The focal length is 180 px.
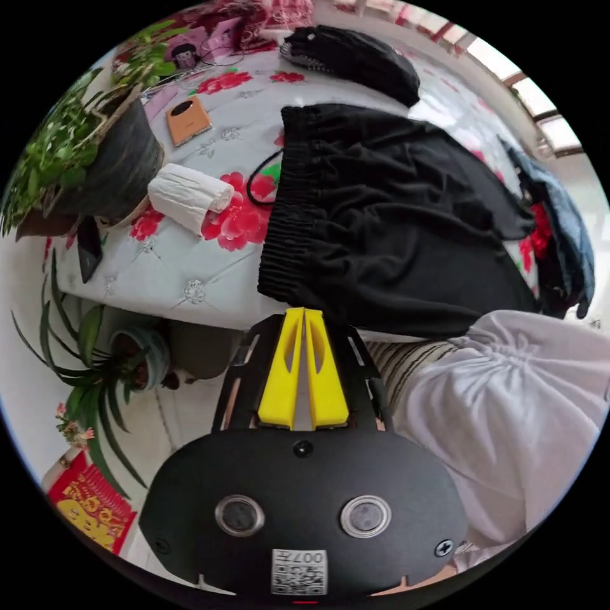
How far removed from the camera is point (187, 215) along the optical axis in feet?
0.62

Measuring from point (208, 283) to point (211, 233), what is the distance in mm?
70

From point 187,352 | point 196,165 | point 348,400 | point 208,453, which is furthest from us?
point 187,352

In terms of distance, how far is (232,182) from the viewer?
0.21 m

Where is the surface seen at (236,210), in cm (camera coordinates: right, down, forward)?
(-10.2, -14.0, 21.8)

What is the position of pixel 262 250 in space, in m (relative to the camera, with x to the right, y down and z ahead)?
(-0.056, -0.073, 0.210)

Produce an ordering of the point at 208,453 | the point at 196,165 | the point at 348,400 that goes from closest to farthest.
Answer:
the point at 208,453
the point at 348,400
the point at 196,165

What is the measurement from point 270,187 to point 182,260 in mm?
163

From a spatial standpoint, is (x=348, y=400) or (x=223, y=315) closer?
(x=348, y=400)

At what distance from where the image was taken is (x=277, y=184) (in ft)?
0.73

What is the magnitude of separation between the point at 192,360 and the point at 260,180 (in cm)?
75.6

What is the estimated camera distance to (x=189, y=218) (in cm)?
19.0

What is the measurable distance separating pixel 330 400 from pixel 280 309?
183 mm

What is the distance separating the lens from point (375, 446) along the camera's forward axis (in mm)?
45

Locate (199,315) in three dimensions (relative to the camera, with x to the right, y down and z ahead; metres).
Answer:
(-0.158, 0.008, 0.232)

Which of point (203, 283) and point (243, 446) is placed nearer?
point (243, 446)

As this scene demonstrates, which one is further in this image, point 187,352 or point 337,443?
point 187,352

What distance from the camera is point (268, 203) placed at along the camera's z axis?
222 millimetres

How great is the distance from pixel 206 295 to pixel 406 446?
25.8 centimetres

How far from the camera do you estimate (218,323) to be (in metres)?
0.24

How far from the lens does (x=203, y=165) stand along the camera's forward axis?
0.20 m

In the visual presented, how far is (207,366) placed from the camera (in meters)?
0.68

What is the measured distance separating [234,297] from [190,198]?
149 mm
